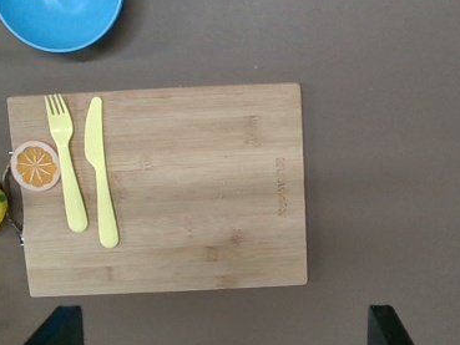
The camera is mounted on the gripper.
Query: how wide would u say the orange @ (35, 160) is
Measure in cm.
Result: 5.6cm.
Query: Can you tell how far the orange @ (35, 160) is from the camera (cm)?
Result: 54.6cm.
